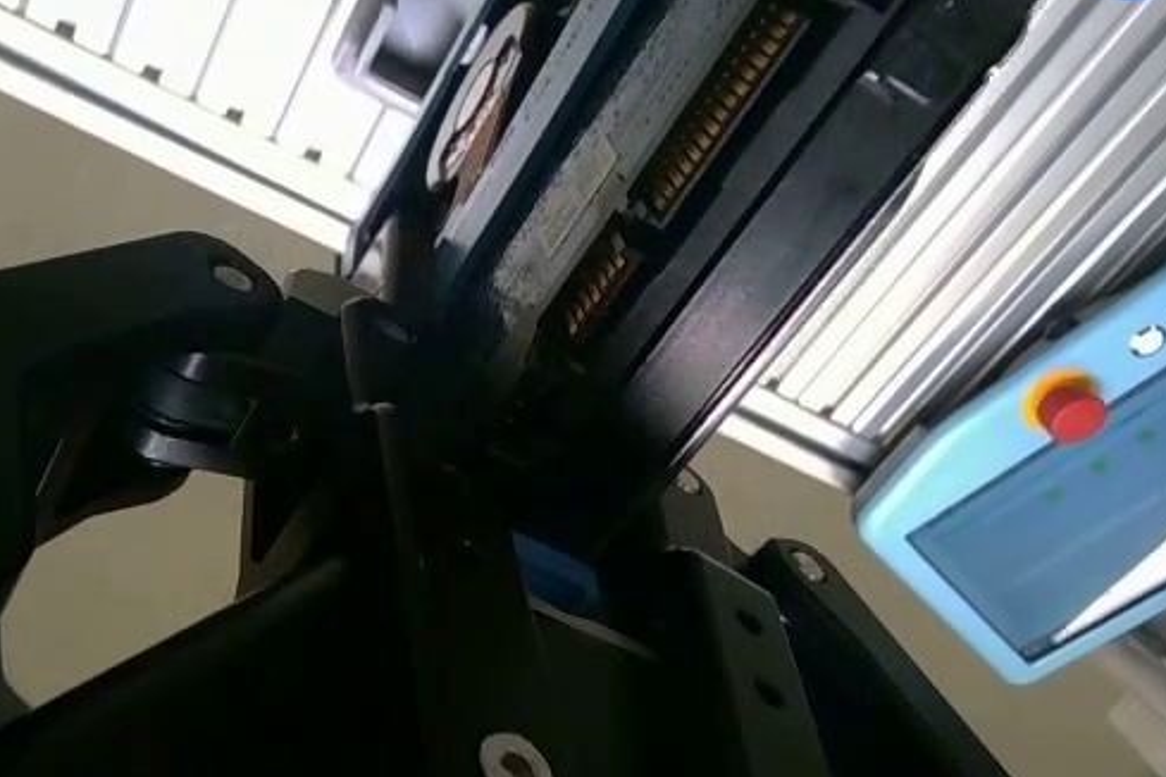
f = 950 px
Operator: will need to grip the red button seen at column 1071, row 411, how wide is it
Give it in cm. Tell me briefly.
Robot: roughly 3.1 cm
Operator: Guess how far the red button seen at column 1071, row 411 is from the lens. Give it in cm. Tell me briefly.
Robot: The red button seen at column 1071, row 411 sits about 47.5 cm away.
